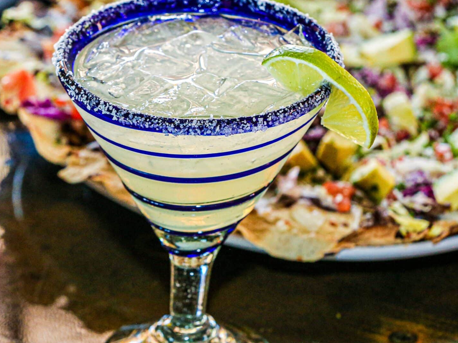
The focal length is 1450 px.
Width across the lime wedge located at (x=342, y=97), please. (Unit: cm) Format: JSON
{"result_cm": 2.3}
What is the Euclidean distance between the margarita glass located at (x=192, y=207) and the lime wedge located at (x=342, y=97)? (Unit: cm) Format: JSON
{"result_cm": 7.6}
Okay, and how long is the lime wedge located at (x=342, y=97)? (Unit: cm) Format: JSON
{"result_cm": 5.1}
The lime wedge located at (x=342, y=97) — depth? (Unit: cm) Format: JSON
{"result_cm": 58.0}
